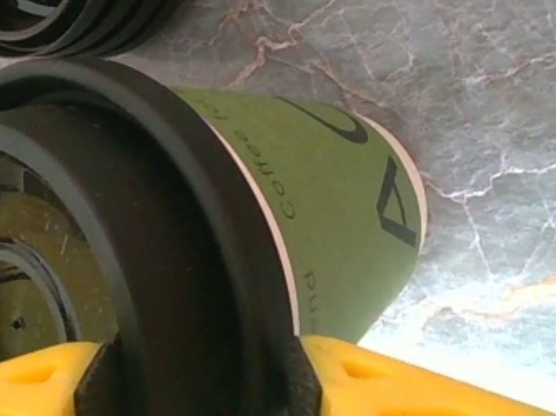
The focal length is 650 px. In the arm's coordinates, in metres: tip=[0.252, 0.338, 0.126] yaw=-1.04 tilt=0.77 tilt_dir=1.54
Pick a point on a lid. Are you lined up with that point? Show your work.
Lid: pixel (200, 395)
Spot straight below the gripper: (200, 365)
Gap right in the picture ≈ 0.002 m
Gap up in the picture ≈ -0.003 m
Picture right, in the arm's axes = (cos(yaw), sin(yaw)) = (cos(-1.04), sin(-1.04)) = (0.506, -0.862)
Picture up, in the arm's axes = (-sin(yaw), cos(yaw)) = (0.862, 0.506)
Move = gap right * picture right + gap up * picture up = 0.002 * (0.506, -0.862) + (-0.003) * (0.862, 0.506) = (-0.002, -0.003) m
Target = tip + move = (0.252, 0.338) + (-0.002, -0.003) = (0.250, 0.335) m
Length of the move = sqrt((-0.002)^2 + (-0.003)^2) = 0.004 m
Lined up (within 0.02 m)? 0.004 < 0.02, so yes
